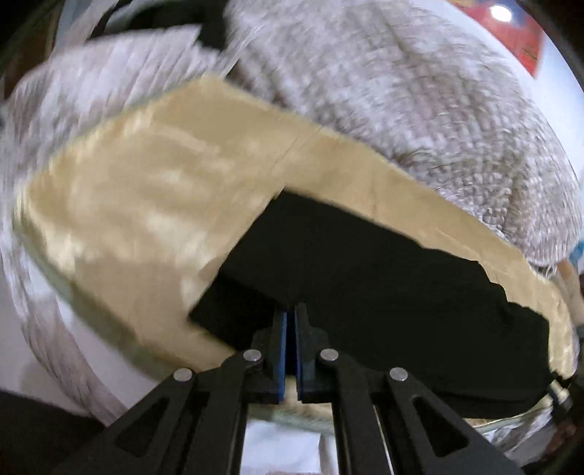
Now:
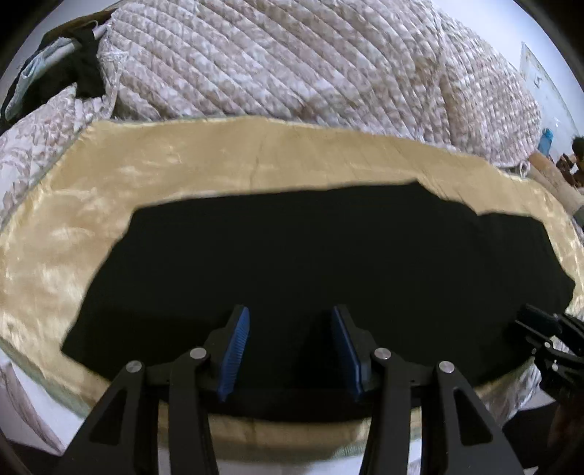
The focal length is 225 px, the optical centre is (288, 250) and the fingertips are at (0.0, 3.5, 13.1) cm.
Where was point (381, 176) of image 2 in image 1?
[454, 247]
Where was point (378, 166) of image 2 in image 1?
[453, 237]
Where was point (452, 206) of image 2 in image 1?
[494, 288]
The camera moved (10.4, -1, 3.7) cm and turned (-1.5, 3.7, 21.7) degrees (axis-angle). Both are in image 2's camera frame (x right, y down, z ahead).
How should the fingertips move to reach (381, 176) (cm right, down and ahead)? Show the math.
In image 1: (454, 247)
Lens distortion: too large to triangulate
Estimated depth ≈ 26.7 cm
Right of the camera ≈ 12.4 cm
Down from the camera ≈ -9.7 cm
Offset = (right, down, depth) - fingertips = (12.4, -9.7, 26.7) - (0.0, 3.5, 13.1) = (12.4, -13.2, 13.6) cm
Between the fingers? no
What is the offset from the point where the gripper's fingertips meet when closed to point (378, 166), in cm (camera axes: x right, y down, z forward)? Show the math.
In image 1: (453, 237)
Lens distortion: too large to triangulate
Estimated depth ≈ 28.7 cm
Right of the camera ≈ 12.9 cm
Down from the camera ≈ -12.0 cm
Offset = (right, down, depth) - fingertips = (12.9, -12.0, 28.7) - (0.0, 3.5, 13.1) = (12.9, -15.5, 15.6) cm
Between the fingers? no
